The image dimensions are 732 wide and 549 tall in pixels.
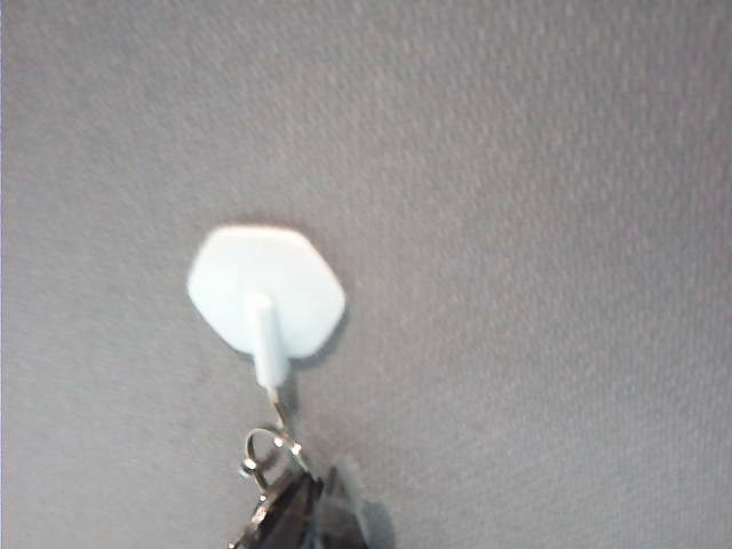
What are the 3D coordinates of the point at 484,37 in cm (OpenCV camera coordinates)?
(1.7, -3.6, 8.0)

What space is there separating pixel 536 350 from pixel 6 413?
14.0cm

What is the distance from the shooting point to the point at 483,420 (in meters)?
0.111

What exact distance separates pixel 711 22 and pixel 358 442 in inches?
3.92

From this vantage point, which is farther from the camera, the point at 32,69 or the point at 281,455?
the point at 281,455

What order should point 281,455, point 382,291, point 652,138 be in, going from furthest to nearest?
1. point 281,455
2. point 382,291
3. point 652,138

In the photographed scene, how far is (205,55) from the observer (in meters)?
0.089

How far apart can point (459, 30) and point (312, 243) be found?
0.045m

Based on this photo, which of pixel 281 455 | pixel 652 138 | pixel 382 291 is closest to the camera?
pixel 652 138

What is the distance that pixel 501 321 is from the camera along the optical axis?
0.329ft

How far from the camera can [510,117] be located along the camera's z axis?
0.084 meters

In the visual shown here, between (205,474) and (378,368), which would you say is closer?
(378,368)

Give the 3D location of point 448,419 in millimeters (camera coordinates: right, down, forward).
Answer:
(16, 32, 112)

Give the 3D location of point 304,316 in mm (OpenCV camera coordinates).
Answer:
(-14, 9, 105)

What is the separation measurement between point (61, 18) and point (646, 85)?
0.321 feet

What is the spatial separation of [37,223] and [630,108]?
0.116 m

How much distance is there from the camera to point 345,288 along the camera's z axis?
0.338 feet

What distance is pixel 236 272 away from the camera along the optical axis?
4.07 inches

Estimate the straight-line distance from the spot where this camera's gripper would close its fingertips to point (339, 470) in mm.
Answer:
26

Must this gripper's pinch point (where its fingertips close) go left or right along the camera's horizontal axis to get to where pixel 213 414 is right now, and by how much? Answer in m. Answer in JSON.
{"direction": "left", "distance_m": 0.029}

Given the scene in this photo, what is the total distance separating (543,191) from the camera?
3.47 inches

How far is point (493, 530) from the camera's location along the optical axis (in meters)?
0.125

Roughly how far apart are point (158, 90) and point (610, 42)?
7.5 cm

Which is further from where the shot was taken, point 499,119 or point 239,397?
point 239,397

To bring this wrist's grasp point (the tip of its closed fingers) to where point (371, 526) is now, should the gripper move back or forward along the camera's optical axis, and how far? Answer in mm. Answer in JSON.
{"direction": "forward", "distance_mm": 30}

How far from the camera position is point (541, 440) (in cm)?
11.1

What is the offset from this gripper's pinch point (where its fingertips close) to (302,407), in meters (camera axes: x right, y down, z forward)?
(-0.007, -0.007, 0.020)
